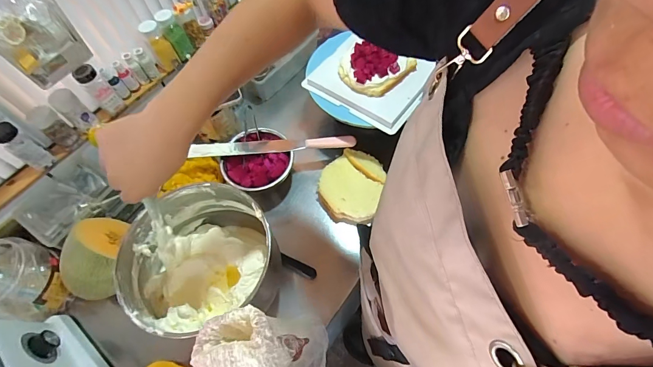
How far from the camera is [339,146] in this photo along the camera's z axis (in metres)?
0.756

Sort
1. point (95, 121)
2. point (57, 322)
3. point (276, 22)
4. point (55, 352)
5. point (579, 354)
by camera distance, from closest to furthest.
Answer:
point (579, 354), point (276, 22), point (55, 352), point (57, 322), point (95, 121)

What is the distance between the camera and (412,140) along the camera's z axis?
29.0cm

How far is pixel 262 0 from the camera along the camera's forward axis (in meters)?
0.349

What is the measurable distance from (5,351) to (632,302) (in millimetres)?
747

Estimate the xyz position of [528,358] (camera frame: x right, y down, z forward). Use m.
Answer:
(0.115, 0.100, 0.196)

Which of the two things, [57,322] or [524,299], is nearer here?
[524,299]

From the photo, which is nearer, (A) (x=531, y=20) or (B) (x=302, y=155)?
(A) (x=531, y=20)

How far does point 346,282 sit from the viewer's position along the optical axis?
0.725 metres

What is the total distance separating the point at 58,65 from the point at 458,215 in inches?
26.06

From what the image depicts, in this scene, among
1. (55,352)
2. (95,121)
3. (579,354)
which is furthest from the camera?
(95,121)

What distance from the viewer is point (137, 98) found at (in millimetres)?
767

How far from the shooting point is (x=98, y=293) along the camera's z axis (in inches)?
24.61

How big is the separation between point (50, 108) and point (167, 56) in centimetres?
25.0

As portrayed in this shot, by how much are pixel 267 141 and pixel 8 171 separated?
1.623 ft

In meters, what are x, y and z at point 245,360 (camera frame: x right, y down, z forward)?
(-0.082, 0.180, 0.352)

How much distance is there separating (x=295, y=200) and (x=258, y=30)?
0.465 metres

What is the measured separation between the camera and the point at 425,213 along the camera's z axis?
0.873 ft

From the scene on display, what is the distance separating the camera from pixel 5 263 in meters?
0.658

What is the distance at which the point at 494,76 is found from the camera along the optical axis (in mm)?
228

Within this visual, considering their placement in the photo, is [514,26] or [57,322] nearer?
[514,26]

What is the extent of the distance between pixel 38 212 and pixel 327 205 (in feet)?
1.904

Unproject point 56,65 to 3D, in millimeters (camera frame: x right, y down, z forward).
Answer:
(-442, -193, 563)
